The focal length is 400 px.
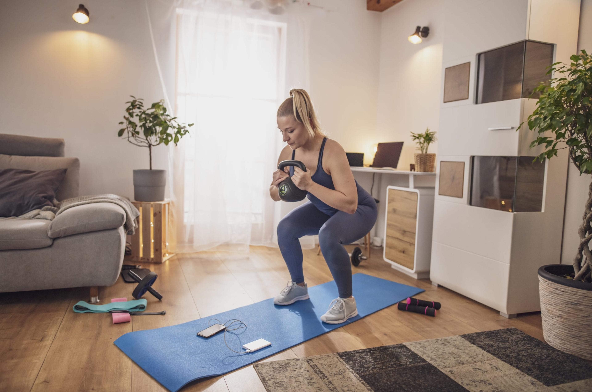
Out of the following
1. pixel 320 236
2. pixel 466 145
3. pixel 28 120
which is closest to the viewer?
pixel 320 236

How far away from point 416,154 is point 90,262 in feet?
7.72

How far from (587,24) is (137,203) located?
3104mm

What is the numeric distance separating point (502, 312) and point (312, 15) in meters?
3.04

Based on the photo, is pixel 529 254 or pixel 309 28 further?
pixel 309 28

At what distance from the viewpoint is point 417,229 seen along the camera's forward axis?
2.87 metres

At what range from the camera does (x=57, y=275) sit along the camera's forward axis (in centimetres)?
218

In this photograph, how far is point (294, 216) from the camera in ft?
7.48

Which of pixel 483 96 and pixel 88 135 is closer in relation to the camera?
pixel 483 96

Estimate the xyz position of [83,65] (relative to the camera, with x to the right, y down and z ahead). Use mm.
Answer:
(-1749, -1071, 3320)

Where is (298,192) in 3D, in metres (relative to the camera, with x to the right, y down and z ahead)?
(0.01, -0.02, 2.00)

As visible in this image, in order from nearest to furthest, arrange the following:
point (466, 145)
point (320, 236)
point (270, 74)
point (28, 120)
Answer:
point (320, 236) → point (466, 145) → point (28, 120) → point (270, 74)

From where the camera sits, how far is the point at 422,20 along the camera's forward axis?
359 centimetres

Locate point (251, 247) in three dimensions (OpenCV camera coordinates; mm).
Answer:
(-424, 488, 3824)

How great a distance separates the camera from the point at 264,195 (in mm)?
3781

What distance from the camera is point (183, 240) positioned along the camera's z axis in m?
3.58

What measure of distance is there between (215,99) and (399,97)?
5.71 feet

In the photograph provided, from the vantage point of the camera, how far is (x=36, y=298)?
231cm

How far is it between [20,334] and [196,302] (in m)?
0.84

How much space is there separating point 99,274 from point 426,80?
9.63 feet

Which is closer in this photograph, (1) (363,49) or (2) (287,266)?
(2) (287,266)

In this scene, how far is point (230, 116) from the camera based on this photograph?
360 cm

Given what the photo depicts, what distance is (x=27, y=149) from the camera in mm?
2891
